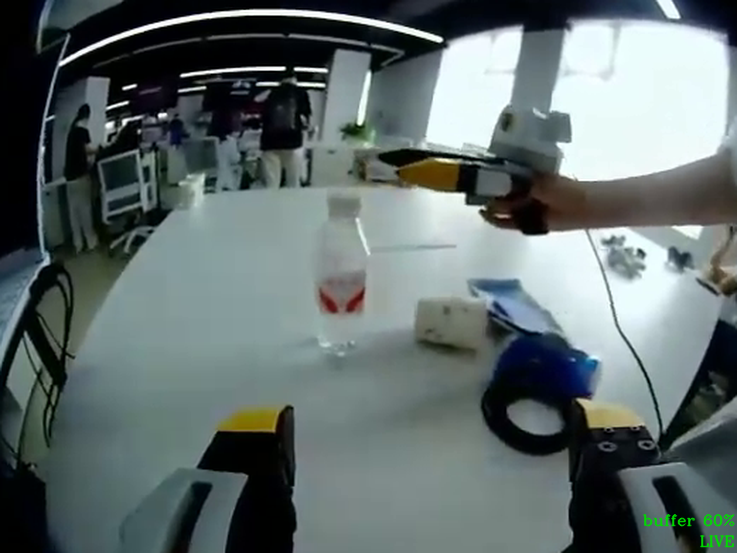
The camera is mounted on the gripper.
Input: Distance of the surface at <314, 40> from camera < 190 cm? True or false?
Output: false
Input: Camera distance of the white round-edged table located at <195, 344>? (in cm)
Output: 32.5 cm
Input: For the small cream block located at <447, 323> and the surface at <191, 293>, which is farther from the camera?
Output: the surface at <191, 293>
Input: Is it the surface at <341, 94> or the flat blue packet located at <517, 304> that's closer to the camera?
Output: the flat blue packet located at <517, 304>
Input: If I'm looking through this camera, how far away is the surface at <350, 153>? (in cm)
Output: 319.0 cm
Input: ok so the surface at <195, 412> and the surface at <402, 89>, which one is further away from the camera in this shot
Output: the surface at <402, 89>
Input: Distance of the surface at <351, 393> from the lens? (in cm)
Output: 28.8 cm
